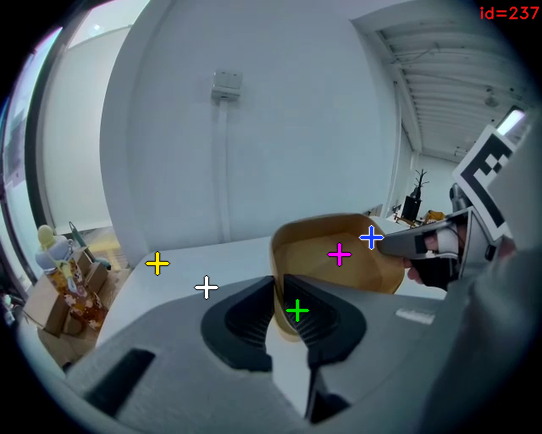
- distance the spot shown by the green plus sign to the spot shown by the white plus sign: 246 millimetres
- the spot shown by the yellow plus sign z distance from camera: 273 millimetres
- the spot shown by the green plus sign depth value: 86 millimetres
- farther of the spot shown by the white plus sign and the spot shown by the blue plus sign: the spot shown by the white plus sign
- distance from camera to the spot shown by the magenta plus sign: 158 millimetres
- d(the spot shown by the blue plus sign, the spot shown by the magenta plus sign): 60 millimetres
